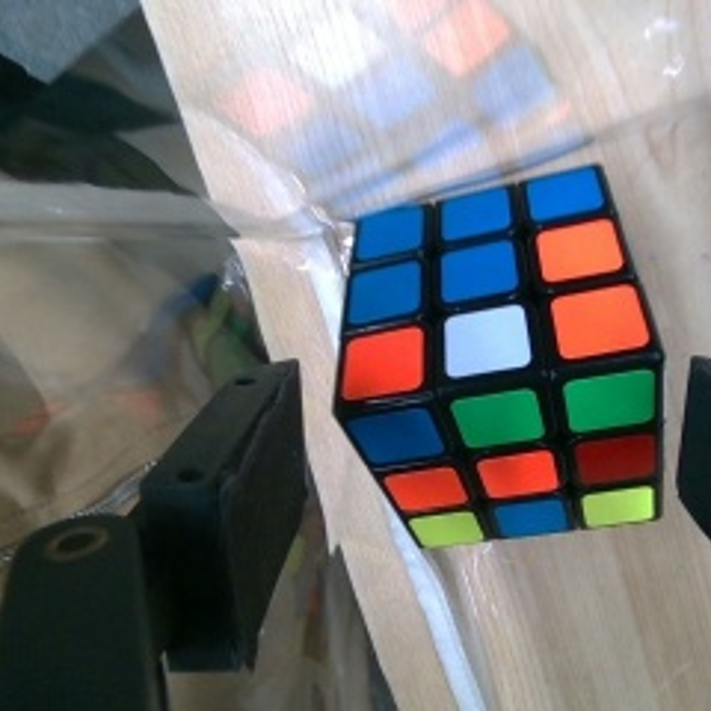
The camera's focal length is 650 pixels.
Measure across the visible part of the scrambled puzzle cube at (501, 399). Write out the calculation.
Actual span ≈ 7.9 cm
Edges: (468, 196), (524, 535)
Span in pixels = √((524 - 468)² + (535 - 196)²) = 344 px
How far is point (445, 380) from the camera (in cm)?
11.6
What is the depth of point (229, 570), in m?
0.067
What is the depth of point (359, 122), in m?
0.182
